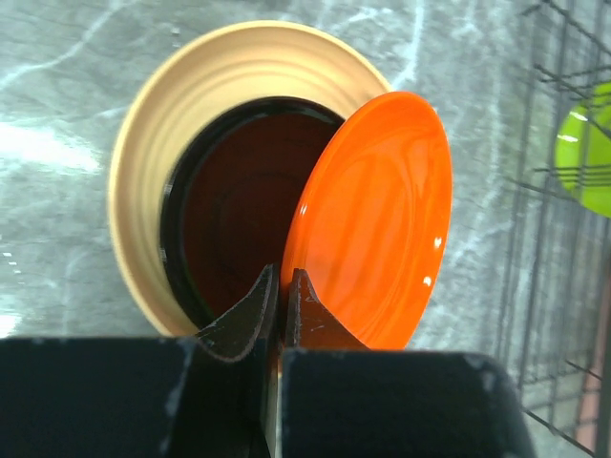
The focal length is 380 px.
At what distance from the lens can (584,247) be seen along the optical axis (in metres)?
0.460

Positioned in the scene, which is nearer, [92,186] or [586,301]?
[92,186]

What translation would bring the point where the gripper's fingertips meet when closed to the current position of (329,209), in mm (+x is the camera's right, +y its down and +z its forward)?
(18, -28, 28)

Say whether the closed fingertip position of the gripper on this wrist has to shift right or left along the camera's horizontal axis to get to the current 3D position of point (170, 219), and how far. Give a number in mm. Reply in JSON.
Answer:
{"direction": "left", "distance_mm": 59}

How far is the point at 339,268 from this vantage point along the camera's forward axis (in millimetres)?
194

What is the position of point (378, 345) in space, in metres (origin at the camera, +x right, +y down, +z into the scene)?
(0.044, 0.068, 0.220)

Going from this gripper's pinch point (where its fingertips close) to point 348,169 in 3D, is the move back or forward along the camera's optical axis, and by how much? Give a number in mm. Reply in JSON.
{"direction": "forward", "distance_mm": 30}

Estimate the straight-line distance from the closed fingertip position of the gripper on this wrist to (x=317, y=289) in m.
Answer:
0.037

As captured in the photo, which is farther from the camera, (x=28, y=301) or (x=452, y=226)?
(x=452, y=226)

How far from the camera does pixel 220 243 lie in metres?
0.203

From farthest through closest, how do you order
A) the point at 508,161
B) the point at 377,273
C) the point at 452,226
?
the point at 508,161
the point at 452,226
the point at 377,273

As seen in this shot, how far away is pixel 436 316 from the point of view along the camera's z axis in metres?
0.324

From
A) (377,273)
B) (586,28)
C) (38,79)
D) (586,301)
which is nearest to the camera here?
(38,79)

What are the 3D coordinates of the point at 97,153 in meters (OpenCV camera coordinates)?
(-0.102, -0.039, 0.184)

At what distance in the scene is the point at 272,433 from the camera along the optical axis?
0.085 metres

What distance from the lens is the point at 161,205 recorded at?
0.180 meters

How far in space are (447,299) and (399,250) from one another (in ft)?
0.432

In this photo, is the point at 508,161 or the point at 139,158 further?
the point at 508,161

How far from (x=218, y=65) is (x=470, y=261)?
0.272m

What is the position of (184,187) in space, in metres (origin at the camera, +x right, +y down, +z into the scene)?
(-0.059, -0.022, 0.184)

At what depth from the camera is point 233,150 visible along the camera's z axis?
0.646ft

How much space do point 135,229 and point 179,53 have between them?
8.5 centimetres

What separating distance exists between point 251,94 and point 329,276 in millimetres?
112

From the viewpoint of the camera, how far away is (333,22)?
0.813 feet

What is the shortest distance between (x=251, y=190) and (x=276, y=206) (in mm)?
19

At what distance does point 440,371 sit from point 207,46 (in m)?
0.191

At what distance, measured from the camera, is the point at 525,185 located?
1.251 feet
